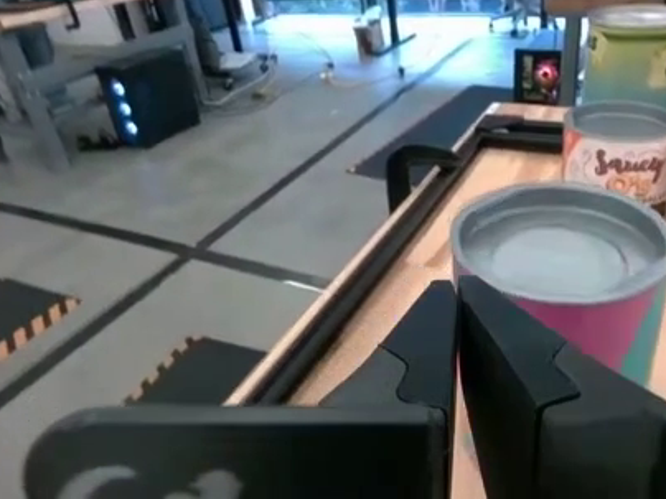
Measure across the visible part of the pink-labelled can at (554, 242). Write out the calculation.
Physical span ≈ 6.2 cm
Endpoints: (480, 197), (663, 308)
Apparent span = √((663 - 480)² + (308 - 197)²) = 214 px
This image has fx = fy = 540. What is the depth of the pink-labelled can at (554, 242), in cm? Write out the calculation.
Depth = focal length × physical span / apparent span = 540 × 6.2 / 214 = 15.6 cm
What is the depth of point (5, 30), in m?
2.55
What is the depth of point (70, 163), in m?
3.07
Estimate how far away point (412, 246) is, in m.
0.57
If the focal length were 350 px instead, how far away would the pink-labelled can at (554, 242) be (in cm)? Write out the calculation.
Depth = focal length × physical span / apparent span = 350 × 6.2 / 214 = 10.1 cm
